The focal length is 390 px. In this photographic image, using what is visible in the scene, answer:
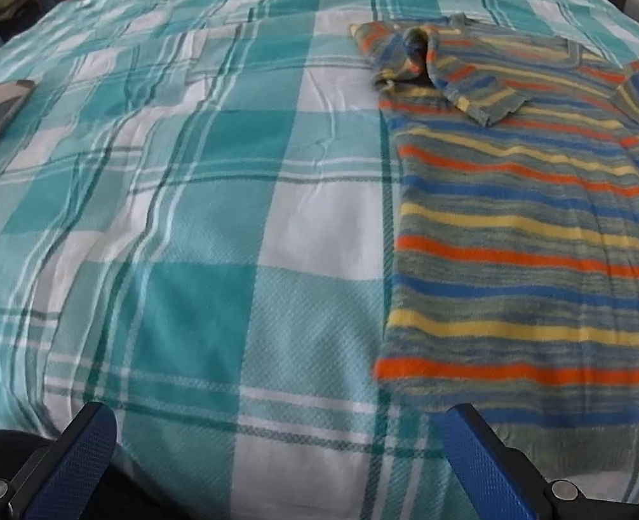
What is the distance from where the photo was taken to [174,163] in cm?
29.8

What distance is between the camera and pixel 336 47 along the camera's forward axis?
1.284 feet

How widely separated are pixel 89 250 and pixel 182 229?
0.243ft

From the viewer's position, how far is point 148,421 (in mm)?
194

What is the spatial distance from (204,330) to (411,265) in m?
0.12

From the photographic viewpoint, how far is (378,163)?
0.909ft

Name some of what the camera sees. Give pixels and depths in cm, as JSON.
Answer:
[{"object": "checked teal bedspread", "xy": [187, 227], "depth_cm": 25.4}]

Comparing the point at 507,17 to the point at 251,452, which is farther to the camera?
the point at 507,17

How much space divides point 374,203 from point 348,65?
0.642 feet

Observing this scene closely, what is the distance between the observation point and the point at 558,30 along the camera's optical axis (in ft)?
1.43

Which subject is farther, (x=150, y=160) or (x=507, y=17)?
(x=507, y=17)

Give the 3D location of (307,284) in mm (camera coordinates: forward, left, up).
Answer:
(224, 7, -14)

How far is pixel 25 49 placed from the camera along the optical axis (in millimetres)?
681

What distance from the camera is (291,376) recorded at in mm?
200

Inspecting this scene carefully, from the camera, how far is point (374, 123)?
309 mm

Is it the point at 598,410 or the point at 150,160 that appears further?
the point at 150,160

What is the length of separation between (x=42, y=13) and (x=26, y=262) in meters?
2.16

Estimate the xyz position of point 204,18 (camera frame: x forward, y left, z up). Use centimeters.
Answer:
(49.3, 16.1, 36.9)
